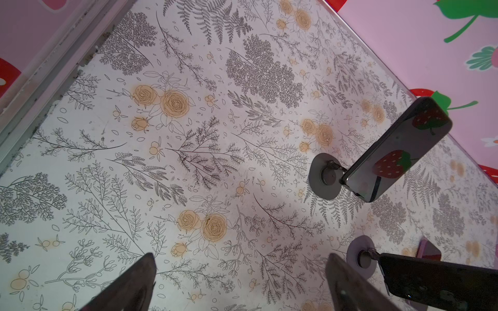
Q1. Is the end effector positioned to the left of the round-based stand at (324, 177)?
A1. Yep

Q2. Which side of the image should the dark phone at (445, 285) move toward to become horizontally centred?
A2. left

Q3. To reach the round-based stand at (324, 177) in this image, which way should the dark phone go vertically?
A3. up

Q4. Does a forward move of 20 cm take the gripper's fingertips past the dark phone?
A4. Yep

